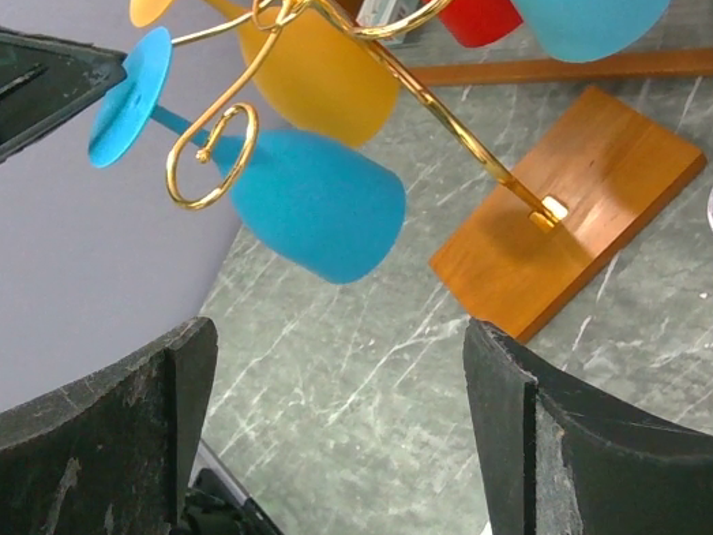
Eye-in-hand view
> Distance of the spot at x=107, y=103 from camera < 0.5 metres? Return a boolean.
true
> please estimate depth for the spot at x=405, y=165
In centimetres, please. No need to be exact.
65 centimetres
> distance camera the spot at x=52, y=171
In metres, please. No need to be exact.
0.67 metres
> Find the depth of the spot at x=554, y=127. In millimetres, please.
512 millimetres
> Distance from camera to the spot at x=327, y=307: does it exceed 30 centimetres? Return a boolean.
true
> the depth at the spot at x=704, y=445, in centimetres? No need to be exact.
7 centimetres
